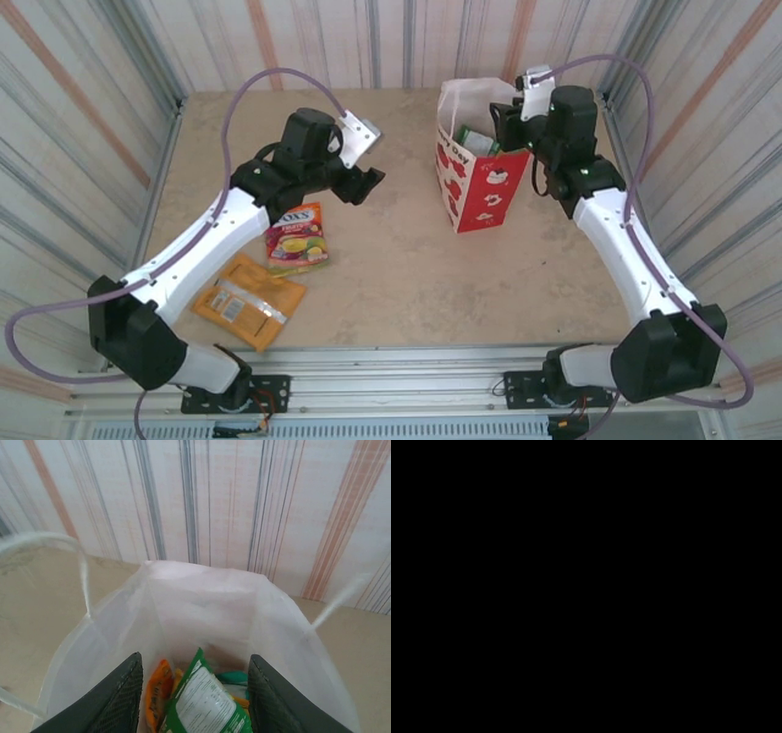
1. Report the depth value at the point at <275, 702>. [millimetres] Format: JSON
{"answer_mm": 67}
2. is the green packet located at <204, 699> nearer to camera compared to the point at <290, 522>
Format: JSON
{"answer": true}
3. Which is closer: the point at <370, 625>, the handles located at <84, 579>? Format: JSON
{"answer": "point at <370, 625>"}
